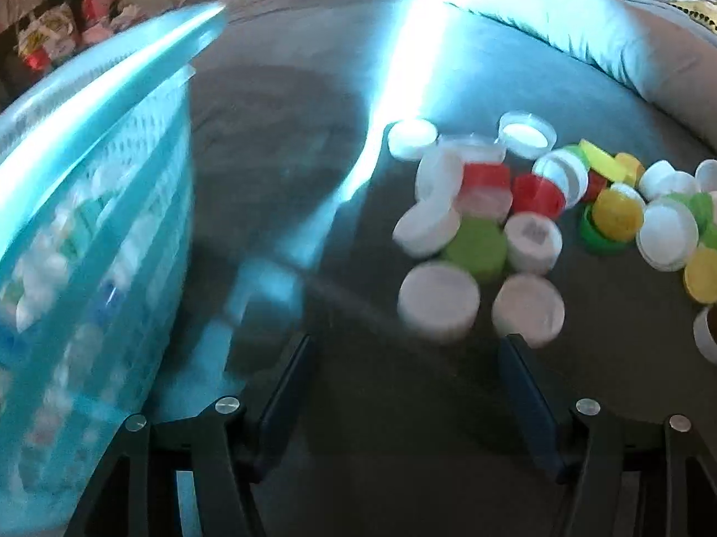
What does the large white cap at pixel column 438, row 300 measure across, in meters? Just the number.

0.031

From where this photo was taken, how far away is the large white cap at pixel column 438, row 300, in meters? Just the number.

0.127

